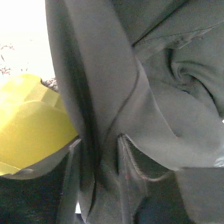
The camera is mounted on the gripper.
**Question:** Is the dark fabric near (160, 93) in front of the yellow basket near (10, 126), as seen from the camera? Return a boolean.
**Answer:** false

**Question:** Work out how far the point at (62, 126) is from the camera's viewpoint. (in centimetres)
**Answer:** 19.8 centimetres

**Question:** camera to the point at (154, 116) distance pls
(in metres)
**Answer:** 0.182 metres

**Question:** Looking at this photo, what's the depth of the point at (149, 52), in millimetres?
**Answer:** 201 millimetres

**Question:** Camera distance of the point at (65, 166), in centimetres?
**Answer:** 8.2 centimetres

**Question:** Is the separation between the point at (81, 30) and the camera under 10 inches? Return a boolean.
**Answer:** true

